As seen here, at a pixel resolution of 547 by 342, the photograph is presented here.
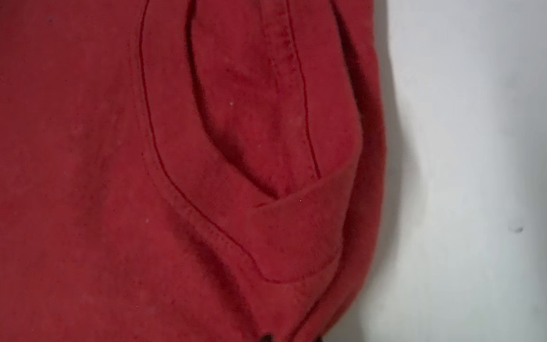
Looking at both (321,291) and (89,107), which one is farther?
(89,107)

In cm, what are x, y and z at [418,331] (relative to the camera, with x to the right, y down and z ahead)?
(4.2, 4.3, 9.0)

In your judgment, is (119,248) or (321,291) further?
(119,248)

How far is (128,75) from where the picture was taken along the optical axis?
13.1cm

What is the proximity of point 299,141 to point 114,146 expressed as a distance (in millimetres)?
74

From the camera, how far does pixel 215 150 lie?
0.355 feet

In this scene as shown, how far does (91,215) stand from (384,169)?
0.345 ft

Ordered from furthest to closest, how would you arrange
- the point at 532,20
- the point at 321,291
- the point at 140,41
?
the point at 140,41 > the point at 532,20 > the point at 321,291

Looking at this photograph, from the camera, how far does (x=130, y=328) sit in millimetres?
101

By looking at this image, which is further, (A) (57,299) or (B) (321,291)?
(A) (57,299)

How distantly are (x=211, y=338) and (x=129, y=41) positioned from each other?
113mm

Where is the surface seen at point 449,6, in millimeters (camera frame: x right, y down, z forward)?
(66, -57, 116)

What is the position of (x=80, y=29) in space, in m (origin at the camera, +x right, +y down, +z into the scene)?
(-0.088, -0.061, 0.149)

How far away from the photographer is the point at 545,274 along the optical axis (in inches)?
3.37

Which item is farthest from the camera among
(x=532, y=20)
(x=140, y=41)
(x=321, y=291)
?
(x=140, y=41)

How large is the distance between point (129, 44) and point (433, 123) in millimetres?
123

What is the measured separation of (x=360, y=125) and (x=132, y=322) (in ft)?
0.307

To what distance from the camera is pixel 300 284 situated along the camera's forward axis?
3.38 inches

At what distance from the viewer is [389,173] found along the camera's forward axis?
10.5 centimetres

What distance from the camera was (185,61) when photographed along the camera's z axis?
0.403 feet

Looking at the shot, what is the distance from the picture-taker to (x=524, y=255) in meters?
0.088

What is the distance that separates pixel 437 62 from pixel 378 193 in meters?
0.052

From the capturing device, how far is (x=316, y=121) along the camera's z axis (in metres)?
0.100
